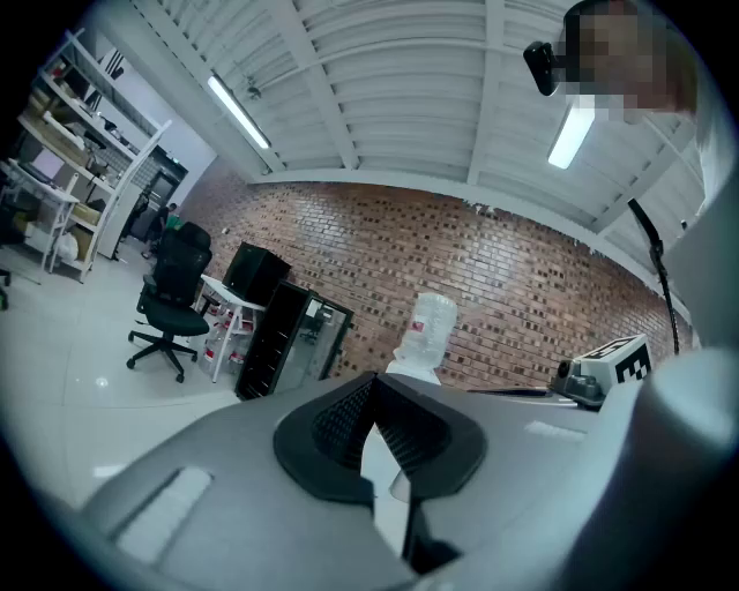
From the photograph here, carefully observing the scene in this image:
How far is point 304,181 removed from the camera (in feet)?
6.94

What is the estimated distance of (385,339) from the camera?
4.276 feet

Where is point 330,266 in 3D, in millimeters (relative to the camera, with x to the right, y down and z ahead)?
(-379, -235, 1599)

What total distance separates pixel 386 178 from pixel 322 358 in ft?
6.34

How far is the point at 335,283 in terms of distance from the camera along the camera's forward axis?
1536 millimetres

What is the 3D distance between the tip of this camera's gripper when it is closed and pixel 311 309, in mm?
1090

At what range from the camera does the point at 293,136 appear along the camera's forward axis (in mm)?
1822

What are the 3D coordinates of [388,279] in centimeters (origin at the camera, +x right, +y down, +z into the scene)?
(14.4, -9.3, 143.3)

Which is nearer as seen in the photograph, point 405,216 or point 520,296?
point 520,296

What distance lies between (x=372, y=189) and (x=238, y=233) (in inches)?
80.82

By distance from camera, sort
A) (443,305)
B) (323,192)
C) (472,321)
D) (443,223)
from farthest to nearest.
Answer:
(323,192) → (443,223) → (472,321) → (443,305)

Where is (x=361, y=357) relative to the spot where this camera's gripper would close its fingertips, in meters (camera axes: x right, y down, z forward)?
(-0.080, 0.463, 1.193)

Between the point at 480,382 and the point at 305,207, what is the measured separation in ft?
8.16

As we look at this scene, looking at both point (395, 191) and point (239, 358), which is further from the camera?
point (395, 191)

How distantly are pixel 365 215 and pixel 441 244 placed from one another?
80.2 cm

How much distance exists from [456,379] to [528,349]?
62.0 cm

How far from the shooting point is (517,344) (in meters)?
1.06

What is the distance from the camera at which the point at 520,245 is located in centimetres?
124.4

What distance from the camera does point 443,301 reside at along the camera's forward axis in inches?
37.43

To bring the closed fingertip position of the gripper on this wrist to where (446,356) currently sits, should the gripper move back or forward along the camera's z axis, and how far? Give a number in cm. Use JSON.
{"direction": "forward", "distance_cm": 106.2}

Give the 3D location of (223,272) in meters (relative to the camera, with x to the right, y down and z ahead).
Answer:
(-2.077, -0.254, 2.014)

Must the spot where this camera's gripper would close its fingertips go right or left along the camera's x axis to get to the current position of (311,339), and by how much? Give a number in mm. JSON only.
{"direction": "left", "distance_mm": 423}

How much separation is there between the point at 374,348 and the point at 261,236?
1.98m

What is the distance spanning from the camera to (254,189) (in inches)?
95.77

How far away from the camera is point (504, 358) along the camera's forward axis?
3.491ft

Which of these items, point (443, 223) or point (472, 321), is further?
point (443, 223)

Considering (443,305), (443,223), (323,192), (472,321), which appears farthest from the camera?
(323,192)
